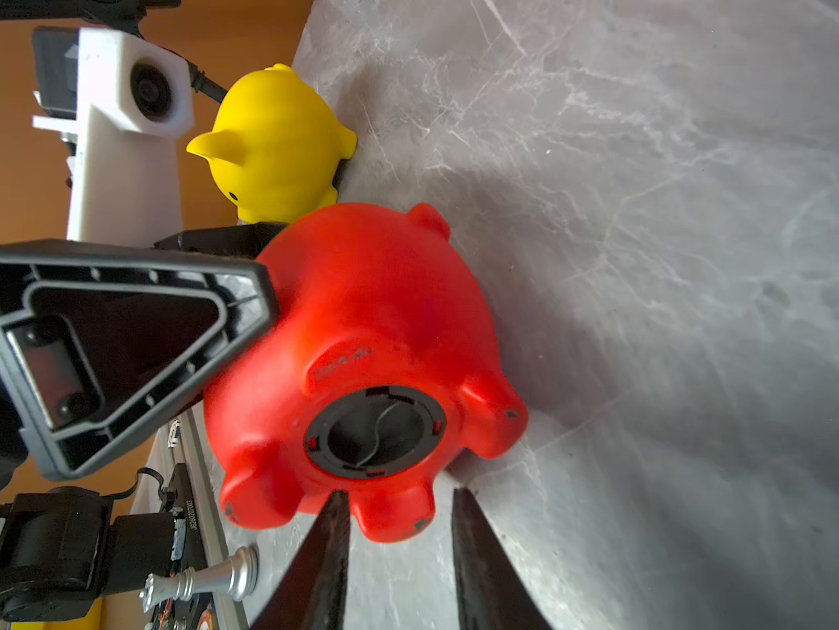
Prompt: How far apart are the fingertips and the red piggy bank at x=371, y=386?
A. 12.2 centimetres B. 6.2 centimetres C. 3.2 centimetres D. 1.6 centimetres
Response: C.

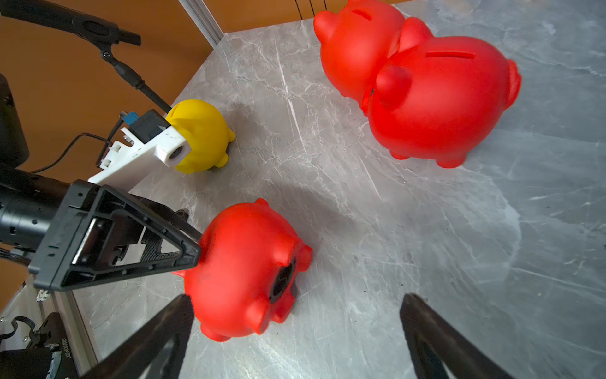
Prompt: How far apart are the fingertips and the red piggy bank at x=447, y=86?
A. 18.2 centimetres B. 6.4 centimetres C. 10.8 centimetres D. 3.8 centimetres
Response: A.

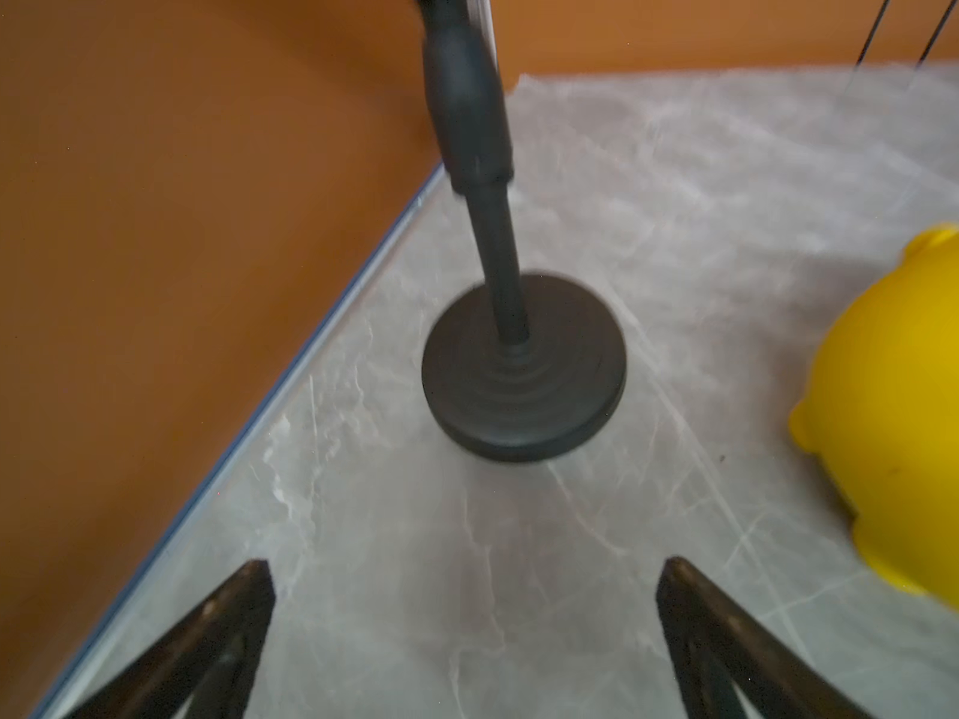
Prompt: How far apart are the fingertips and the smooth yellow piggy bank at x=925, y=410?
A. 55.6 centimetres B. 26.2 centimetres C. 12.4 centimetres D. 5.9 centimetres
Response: C.

